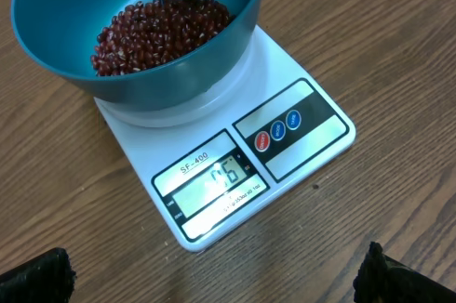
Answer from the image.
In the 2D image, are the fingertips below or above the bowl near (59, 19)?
Below
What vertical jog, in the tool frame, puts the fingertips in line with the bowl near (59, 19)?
2.7 inches up
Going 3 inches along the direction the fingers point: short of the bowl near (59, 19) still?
Yes
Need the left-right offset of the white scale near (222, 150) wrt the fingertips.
0.1 inches right
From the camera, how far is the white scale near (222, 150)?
8.8 inches
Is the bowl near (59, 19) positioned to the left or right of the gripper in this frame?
Left
